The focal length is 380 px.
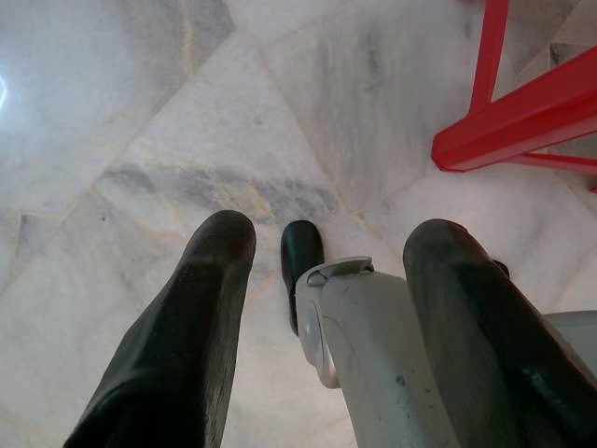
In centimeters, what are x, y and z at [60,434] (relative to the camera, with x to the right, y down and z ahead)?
(-42.1, 36.8, 65.3)

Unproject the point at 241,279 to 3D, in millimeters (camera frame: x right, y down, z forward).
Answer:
(-14, 13, 90)

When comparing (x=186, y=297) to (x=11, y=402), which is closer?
(x=186, y=297)

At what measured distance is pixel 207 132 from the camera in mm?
629

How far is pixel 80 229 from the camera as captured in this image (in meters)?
0.635

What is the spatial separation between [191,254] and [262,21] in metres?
0.642

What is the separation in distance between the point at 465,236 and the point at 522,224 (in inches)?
26.39

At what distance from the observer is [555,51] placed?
0.647 meters

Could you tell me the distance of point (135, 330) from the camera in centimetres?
6.1

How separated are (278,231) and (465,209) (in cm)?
33.0

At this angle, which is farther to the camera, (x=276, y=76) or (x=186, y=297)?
(x=276, y=76)

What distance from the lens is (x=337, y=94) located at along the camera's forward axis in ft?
2.072

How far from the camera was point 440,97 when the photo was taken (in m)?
0.637

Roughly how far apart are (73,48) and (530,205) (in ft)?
2.719

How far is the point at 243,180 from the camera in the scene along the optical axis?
635mm

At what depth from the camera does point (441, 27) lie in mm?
630

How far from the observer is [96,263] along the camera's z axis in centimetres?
63.9

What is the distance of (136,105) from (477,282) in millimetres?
667

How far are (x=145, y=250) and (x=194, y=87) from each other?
0.289m

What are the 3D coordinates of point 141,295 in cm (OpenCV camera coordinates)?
(-27.4, 12.2, 64.3)
